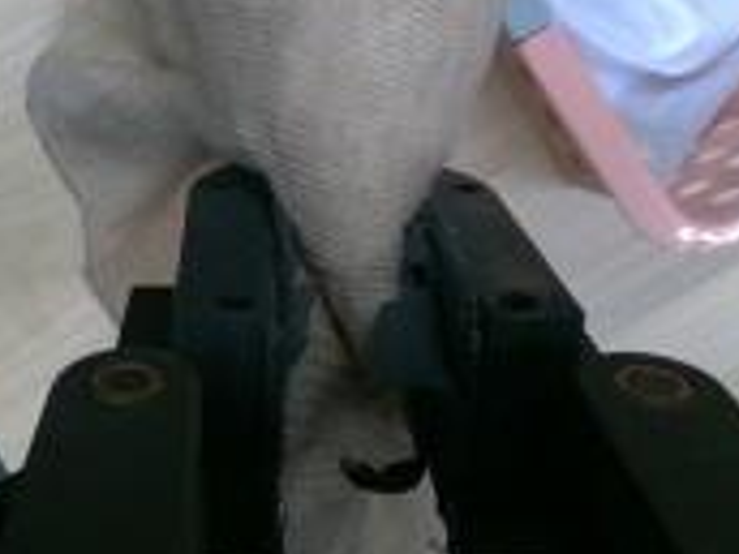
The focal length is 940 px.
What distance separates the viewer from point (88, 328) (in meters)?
0.29

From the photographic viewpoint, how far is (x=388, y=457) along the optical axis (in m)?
0.09

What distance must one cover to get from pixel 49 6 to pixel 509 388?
0.812 feet

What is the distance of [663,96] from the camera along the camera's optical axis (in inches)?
11.66

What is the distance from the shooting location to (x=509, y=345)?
7.6cm

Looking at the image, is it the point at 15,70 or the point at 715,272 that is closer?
the point at 15,70

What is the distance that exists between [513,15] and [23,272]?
0.17 meters

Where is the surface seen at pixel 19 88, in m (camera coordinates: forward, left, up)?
(0.281, 0.111, 0.060)

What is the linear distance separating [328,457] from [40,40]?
0.23 metres

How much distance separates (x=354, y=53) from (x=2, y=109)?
229 millimetres

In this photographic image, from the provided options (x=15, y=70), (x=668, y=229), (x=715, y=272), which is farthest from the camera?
(x=715, y=272)

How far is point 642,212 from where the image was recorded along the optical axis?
22.5cm

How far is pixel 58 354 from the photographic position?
0.29 metres

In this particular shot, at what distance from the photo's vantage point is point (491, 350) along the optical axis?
76mm

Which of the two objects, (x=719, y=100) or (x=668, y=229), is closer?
(x=668, y=229)

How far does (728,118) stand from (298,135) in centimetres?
23.4

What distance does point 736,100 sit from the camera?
29.5cm

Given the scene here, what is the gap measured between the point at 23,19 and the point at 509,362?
24.9 cm

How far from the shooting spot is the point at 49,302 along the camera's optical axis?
29.2 centimetres

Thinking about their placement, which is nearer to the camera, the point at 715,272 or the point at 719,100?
the point at 719,100

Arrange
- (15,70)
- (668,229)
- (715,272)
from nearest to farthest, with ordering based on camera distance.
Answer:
(668,229)
(15,70)
(715,272)

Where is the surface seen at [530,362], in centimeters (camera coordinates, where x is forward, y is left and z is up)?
(7.7, -1.2, -0.7)

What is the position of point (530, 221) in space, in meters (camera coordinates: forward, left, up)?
(0.310, -0.051, 0.019)
